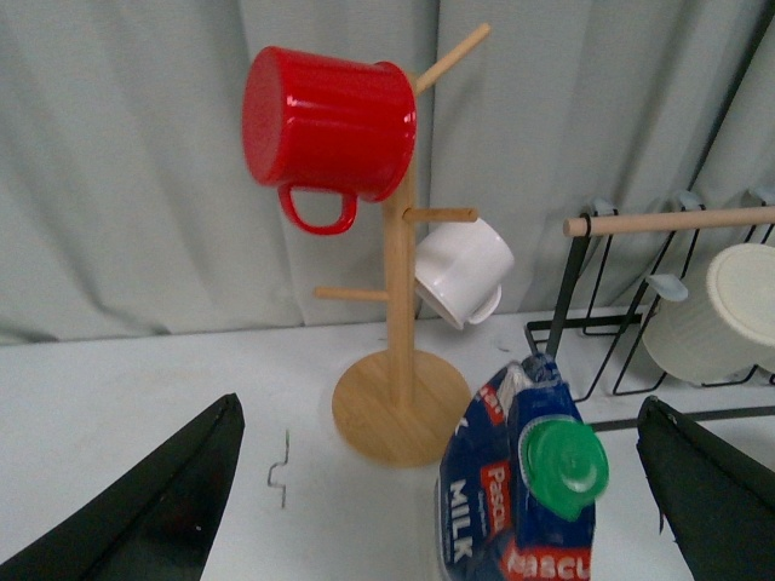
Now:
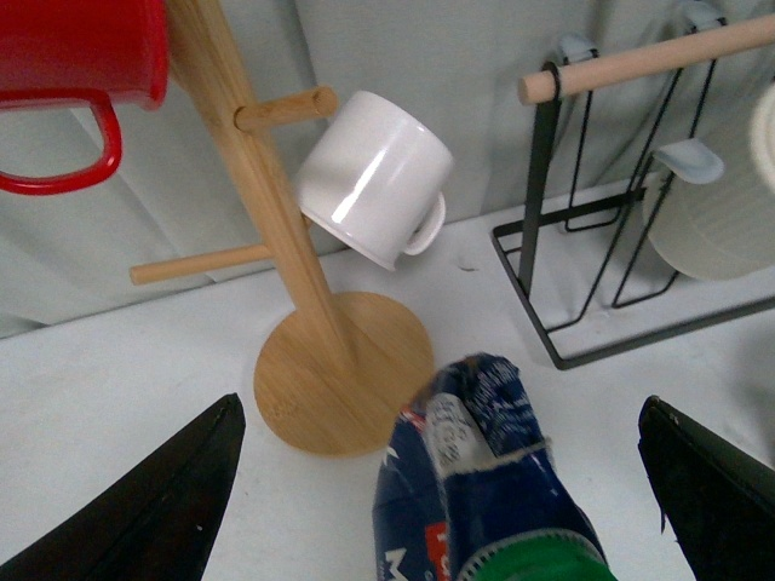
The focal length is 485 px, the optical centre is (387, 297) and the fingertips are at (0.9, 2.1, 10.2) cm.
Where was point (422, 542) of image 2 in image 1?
[477, 477]
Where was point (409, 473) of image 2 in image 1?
[474, 436]
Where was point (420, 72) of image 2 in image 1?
[498, 203]
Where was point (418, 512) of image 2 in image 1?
[477, 460]
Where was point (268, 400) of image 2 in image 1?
[342, 415]
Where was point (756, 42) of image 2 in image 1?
[729, 223]
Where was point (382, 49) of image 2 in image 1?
[477, 185]
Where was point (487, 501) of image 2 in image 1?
[536, 401]
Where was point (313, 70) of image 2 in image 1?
[432, 190]
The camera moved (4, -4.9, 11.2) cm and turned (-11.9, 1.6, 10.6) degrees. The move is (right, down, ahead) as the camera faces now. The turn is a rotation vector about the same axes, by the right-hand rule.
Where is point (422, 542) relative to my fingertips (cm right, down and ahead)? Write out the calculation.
In image 1: (477, 477)
Lens distortion: small
Corrected for the turn = (477, 477) rotated by (11.9, -1.6, -10.6) degrees = (480, 352)
Disparity in y = 352 - 542 = -190 px
Pixels from centre = 352 - 297 = 55 px
Depth = (focal length * move down - pixels from centre * move ahead) / disparity = (485 * (-4.9) - 55 * 11.2) / (-190) = (-2376.5 - 616) / (-190) = -2992.5 / (-190) = 15.8 cm
Right of the camera = (x - centre x) * depth / focal length = (422 - 387) * 15.8 / 485 = 1.1 cm
Down from the camera = (y - centre y) * depth / focal length = (542 - 297) * 15.8 / 485 = 8.0 cm
Offset = (right, down, depth) - fingertips = (1.1, 8.0, 15.8) - (0.9, 2.1, 10.2) = (0.2, 5.9, 5.6) cm
Between the fingers? no
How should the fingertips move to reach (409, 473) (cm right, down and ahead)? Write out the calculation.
In image 1: (474, 436)
Lens distortion: small
Corrected for the turn = (474, 436) rotated by (11.9, -1.6, -10.6) degrees = (472, 316)
Disparity in y = 316 - 473 = -157 px
Pixels from centre = 316 - 297 = 19 px
Depth = (focal length * move down - pixels from centre * move ahead) / disparity = (485 * (-4.9) - 19 * 11.2) / (-157) = (-2376.5 - 212.8) / (-157) = -2589.3 / (-157) = 16.5 cm
Right of the camera = (x - centre x) * depth / focal length = (409 - 387) * 16.5 / 485 = 0.7 cm
Down from the camera = (y - centre y) * depth / focal length = (473 - 297) * 16.5 / 485 = 6.0 cm
Offset = (right, down, depth) - fingertips = (0.7, 6.0, 16.5) - (0.9, 2.1, 10.2) = (-0.2, 3.9, 6.3) cm
Between the fingers? no
